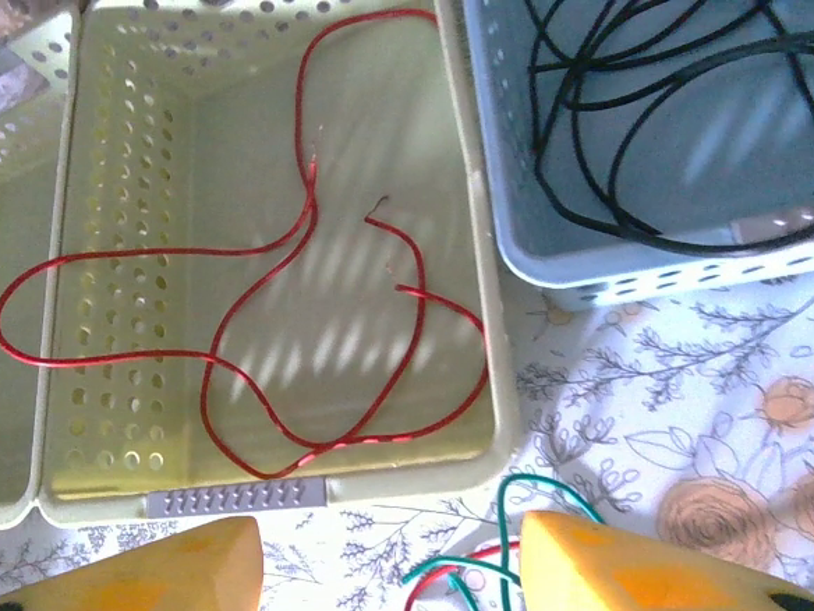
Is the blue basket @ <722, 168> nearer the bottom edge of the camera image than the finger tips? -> no
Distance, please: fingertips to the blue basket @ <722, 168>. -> 226 mm
